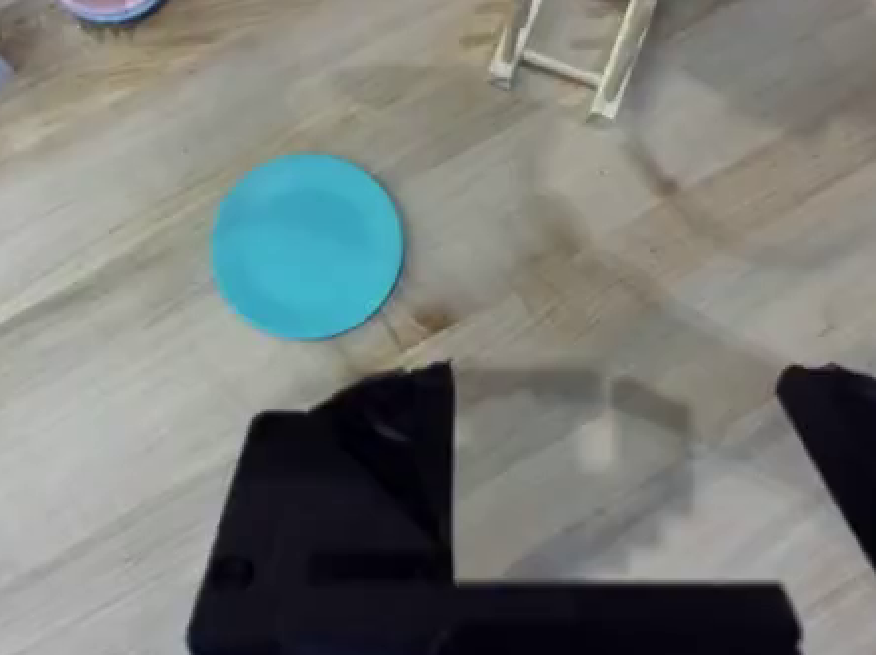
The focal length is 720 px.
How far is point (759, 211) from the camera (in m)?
0.454
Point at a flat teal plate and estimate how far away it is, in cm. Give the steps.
Location: (308, 247)
Edges: (211, 247), (406, 247)
Apparent size = 406 - 211 = 195 px
Real size ≈ 11.7 cm
Depth = focal length * real size / apparent size = 720 * 11.7 / 195 = 43.2 cm
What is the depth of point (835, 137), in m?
0.463
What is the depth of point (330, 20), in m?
0.464
